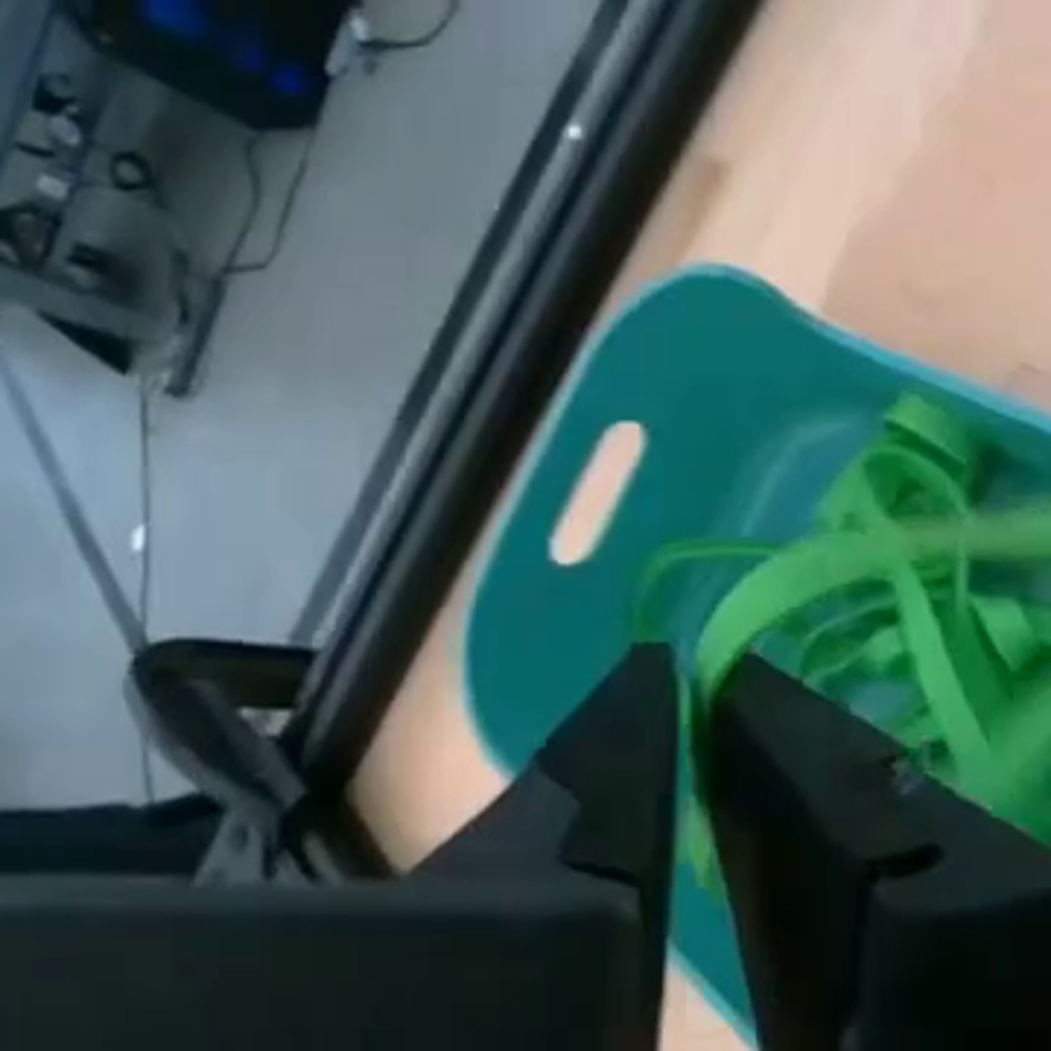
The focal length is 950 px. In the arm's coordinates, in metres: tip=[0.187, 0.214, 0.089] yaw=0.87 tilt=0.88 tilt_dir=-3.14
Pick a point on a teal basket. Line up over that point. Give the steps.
Teal basket: pixel (538, 626)
Going straight down, the gripper lands at: (915, 732)
Error right in the image ≈ -0.072 m
Error up in the image ≈ 0.025 m
Image right, in the arm's axes = (cos(yaw), sin(yaw)) = (cos(0.87), sin(0.87)) = (0.645, 0.764)
Image up, in the arm's axes = (-sin(yaw), cos(yaw)) = (-0.764, 0.645)
Move = error right × image right + error up × image up = -0.072 × (0.645, 0.764) + 0.025 × (-0.764, 0.645) = (-0.066, -0.039) m
New position = tip + move = (0.187, 0.214) + (-0.066, -0.039) = (0.121, 0.175) m
Distance to move = √((-0.066)² + (-0.039)²) = 0.077 m
Lined up before moving (within 0.02 m)? 0.077 ≥ 0.02, so no
